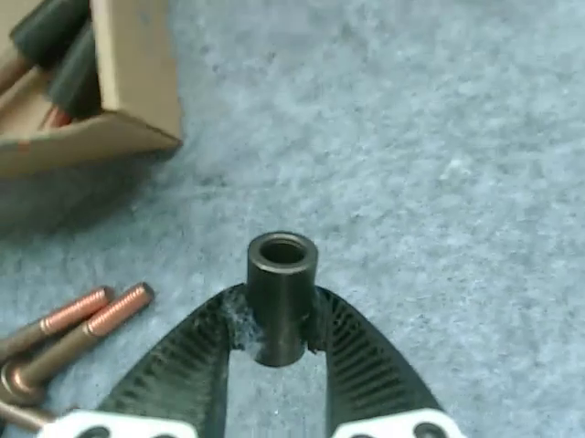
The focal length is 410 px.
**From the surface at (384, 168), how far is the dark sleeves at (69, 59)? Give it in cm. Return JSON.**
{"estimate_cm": 13.0}

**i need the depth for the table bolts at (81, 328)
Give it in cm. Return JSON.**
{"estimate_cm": 17.2}

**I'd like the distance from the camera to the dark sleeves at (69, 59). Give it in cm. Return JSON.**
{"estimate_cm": 16.1}

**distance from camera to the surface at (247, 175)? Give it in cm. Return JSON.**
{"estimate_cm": 17.0}

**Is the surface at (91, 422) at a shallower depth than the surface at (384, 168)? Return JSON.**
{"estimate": true}

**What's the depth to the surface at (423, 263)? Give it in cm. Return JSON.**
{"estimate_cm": 16.1}

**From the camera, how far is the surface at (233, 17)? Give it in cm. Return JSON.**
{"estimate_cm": 17.0}

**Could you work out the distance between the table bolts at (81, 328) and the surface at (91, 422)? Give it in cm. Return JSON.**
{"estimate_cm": 11.6}

